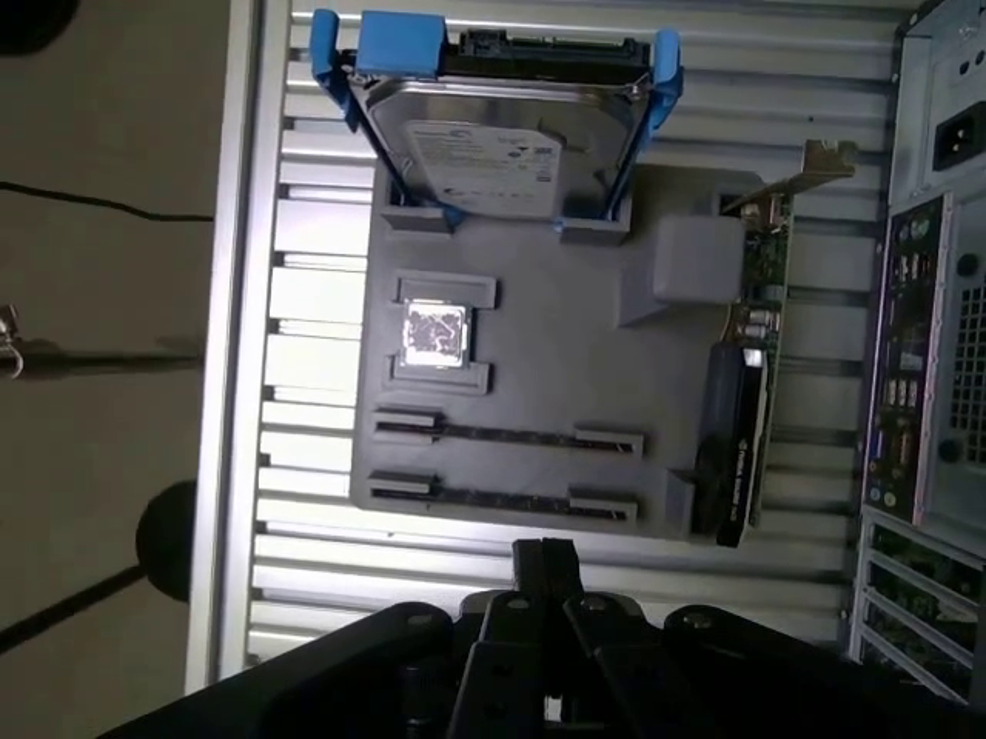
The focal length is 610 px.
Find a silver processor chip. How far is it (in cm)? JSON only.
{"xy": [436, 327], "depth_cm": 33.2}
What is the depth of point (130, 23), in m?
1.189
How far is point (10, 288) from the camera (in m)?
1.230
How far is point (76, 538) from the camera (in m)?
1.241
